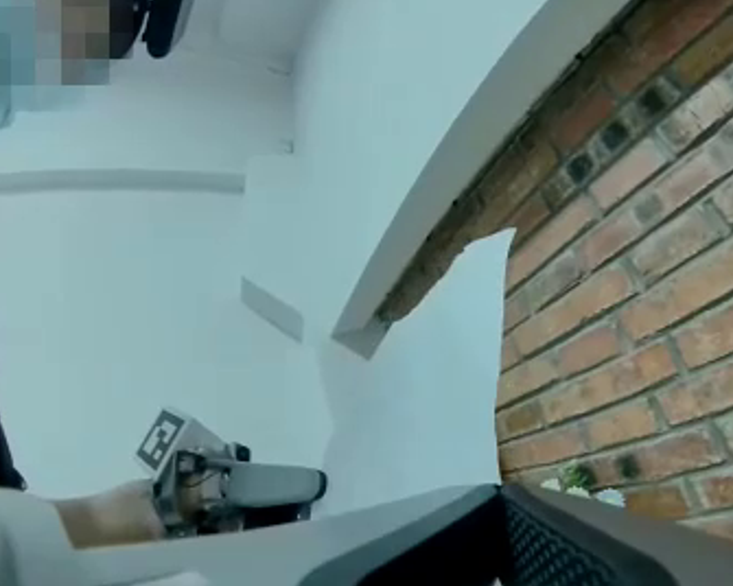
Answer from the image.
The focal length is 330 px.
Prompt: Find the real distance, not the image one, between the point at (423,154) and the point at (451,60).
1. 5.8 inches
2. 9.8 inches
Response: 1

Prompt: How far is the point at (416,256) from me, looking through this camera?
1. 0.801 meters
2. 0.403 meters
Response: 1

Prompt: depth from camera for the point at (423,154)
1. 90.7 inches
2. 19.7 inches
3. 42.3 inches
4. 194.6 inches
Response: 2

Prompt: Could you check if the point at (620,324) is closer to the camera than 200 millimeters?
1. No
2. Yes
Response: 1

